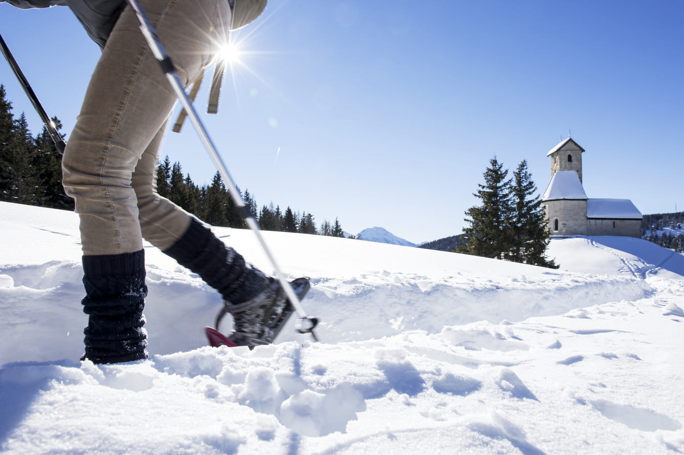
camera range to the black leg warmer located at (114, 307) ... 1.123 m
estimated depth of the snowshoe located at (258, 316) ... 1.195 m
